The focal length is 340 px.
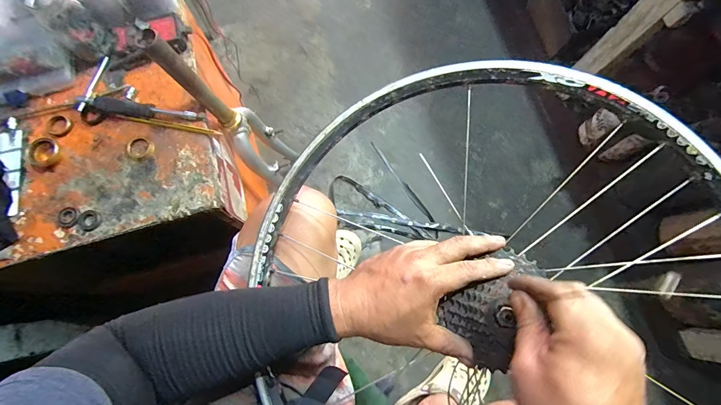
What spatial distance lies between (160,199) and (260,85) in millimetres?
685

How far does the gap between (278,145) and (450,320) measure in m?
0.602

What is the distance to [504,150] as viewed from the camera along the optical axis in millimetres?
1091

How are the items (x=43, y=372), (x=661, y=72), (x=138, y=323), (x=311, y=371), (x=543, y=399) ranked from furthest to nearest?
(x=661, y=72), (x=311, y=371), (x=138, y=323), (x=43, y=372), (x=543, y=399)

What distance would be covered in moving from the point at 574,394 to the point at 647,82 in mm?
1077

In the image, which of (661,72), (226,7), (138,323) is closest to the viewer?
(138,323)

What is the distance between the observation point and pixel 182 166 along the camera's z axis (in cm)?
52.3

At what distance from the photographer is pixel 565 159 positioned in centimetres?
101.4

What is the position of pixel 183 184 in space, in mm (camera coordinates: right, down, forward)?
(-267, -27, 515)

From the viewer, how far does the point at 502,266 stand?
13.21 inches

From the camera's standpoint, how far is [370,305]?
1.092 ft

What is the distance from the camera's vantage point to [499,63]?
41.0 cm

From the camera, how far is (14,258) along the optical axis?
1.586 ft

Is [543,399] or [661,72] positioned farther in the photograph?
[661,72]

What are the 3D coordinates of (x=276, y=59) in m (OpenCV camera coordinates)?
(-0.276, -0.474, 1.129)

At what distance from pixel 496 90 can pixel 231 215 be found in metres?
0.899

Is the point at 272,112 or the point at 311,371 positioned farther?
the point at 272,112

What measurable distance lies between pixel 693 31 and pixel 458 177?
25.95 inches

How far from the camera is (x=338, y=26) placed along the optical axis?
1170mm

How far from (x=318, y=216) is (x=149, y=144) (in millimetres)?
301

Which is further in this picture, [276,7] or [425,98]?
[276,7]

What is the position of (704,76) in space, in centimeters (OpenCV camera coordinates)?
(85.4, -31.4, 84.8)

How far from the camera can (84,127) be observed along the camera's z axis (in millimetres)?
535
